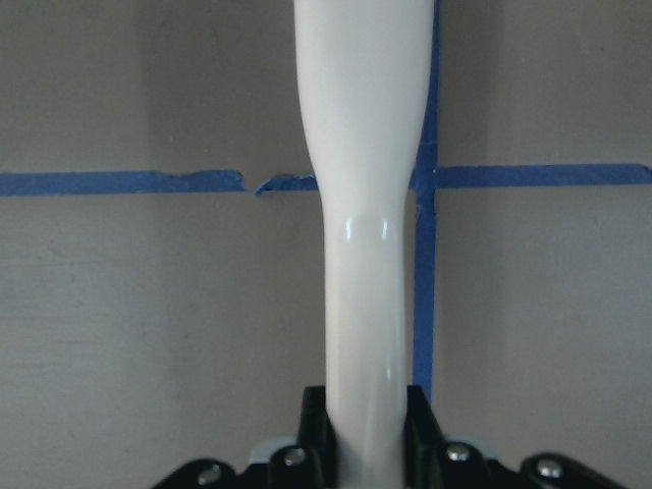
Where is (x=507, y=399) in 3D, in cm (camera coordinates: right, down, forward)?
(9.1, 7.7, 23.7)

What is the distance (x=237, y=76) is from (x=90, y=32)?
0.064 metres

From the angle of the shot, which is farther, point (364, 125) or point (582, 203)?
point (582, 203)

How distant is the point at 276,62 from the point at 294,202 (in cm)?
6.0

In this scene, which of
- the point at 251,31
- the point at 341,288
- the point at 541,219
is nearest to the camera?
the point at 341,288

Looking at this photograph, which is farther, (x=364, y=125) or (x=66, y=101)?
(x=66, y=101)

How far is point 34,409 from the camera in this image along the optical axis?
227 millimetres

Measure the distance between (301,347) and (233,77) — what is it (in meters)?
0.127

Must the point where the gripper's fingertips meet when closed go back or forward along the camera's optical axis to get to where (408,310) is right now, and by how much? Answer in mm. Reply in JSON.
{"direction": "forward", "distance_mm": 66}

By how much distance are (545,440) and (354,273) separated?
173 millimetres

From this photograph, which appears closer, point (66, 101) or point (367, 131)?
point (367, 131)

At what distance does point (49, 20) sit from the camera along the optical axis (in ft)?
0.644

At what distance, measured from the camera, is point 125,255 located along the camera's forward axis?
21.5 centimetres

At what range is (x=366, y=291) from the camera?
0.456 ft

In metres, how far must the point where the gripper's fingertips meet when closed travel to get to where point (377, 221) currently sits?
0.068

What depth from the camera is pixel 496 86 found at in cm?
20.9

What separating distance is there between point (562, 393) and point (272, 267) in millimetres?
159

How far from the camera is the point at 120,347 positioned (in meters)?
0.223

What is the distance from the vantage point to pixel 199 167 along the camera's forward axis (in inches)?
8.26

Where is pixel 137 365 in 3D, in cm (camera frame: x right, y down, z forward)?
(-9.1, 5.7, 22.5)

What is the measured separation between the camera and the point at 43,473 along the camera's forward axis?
0.233 m

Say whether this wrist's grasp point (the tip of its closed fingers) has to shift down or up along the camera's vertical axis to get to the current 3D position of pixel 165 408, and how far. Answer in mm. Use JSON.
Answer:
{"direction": "down", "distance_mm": 21}

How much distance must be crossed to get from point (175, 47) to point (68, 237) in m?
0.097

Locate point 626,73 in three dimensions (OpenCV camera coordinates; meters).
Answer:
(0.134, -0.077, 0.210)

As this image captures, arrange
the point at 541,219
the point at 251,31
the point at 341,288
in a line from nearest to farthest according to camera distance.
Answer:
the point at 341,288, the point at 251,31, the point at 541,219

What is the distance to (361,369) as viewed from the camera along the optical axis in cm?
13.7

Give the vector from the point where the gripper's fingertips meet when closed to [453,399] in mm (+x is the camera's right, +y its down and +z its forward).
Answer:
(51, 19, 75)
